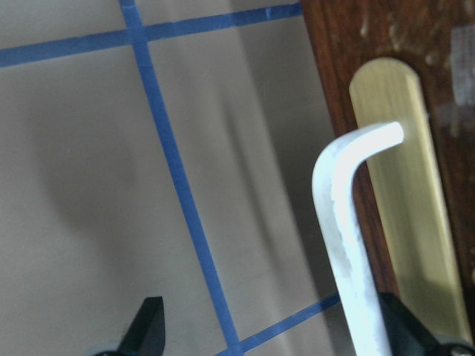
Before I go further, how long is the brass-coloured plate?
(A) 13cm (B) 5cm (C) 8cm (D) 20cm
(A)
